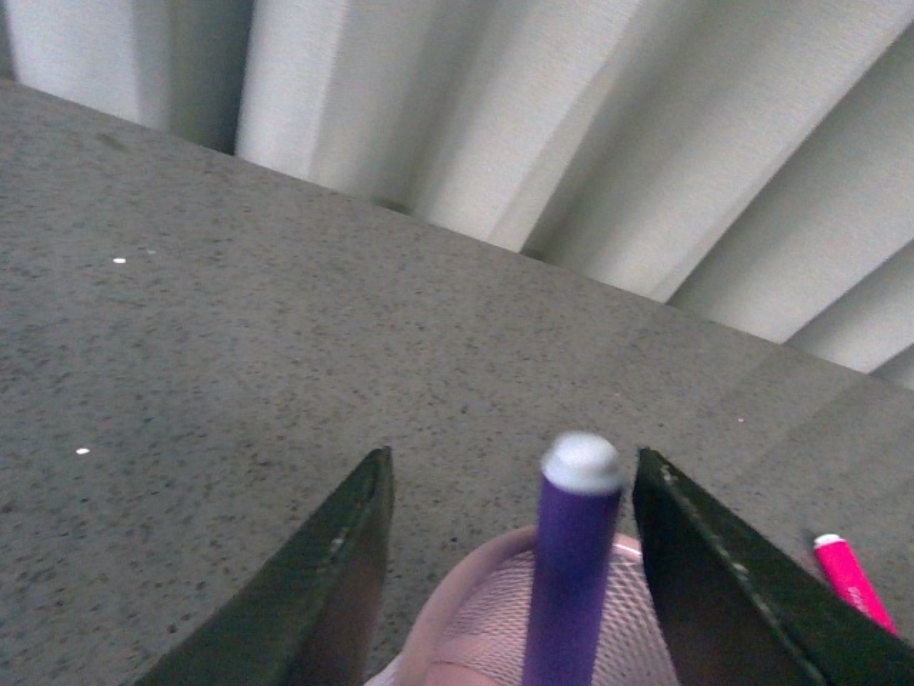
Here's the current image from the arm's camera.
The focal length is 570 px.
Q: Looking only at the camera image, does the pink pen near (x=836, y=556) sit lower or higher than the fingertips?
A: Lower.
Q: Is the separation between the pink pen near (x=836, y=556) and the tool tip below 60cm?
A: Yes.
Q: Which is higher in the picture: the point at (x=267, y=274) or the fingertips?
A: The point at (x=267, y=274).
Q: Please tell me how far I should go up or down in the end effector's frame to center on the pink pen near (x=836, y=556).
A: 18.3cm down.
